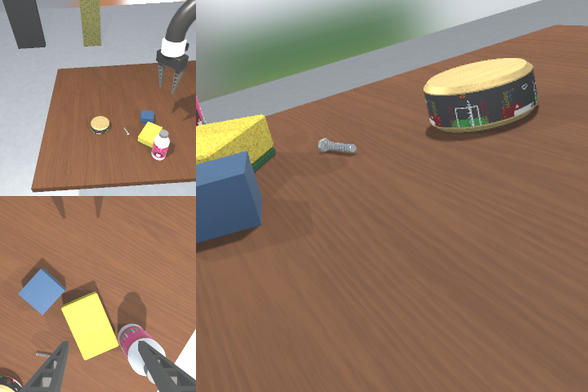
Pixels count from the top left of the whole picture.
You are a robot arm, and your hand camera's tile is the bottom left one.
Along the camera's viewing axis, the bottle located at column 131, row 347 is 30.1 cm out.
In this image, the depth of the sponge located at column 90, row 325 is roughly 33.6 cm.
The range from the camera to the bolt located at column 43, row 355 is 36.5 cm.
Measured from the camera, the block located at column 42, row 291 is 32.1 cm away.
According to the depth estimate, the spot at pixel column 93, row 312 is 33.4 cm from the camera.
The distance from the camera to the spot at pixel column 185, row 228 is 36.6 cm.
